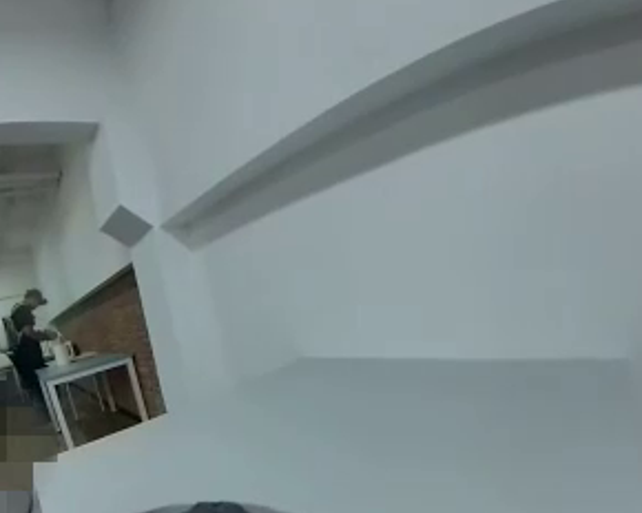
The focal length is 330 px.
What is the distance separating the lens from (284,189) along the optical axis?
4.349 ft

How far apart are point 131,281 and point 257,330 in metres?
1.56

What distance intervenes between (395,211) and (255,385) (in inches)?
27.78

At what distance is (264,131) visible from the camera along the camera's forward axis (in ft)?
3.79

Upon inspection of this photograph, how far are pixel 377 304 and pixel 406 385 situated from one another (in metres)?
0.35

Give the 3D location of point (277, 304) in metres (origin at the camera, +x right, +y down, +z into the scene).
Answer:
(-0.176, 0.197, 1.403)

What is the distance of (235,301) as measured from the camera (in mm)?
1568

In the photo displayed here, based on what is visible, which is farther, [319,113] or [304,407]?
[319,113]

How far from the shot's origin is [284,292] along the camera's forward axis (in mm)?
1375

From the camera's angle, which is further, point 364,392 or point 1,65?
point 1,65

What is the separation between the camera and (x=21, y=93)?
131.9 cm

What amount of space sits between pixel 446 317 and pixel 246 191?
933 mm

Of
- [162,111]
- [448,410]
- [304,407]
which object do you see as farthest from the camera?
[162,111]

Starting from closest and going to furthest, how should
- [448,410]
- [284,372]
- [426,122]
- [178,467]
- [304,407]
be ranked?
[178,467] < [448,410] < [304,407] < [426,122] < [284,372]

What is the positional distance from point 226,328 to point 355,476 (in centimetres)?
130.0

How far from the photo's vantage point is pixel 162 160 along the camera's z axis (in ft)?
5.16

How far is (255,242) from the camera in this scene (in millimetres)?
1449

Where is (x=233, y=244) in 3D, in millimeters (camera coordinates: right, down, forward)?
(-395, -65, 1535)

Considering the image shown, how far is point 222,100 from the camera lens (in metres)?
1.27

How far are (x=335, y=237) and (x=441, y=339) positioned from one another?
480mm

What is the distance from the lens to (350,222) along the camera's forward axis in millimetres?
1172

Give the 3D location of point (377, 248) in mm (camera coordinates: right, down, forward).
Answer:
(179, -26, 1120)

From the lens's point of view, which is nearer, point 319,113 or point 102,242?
point 319,113
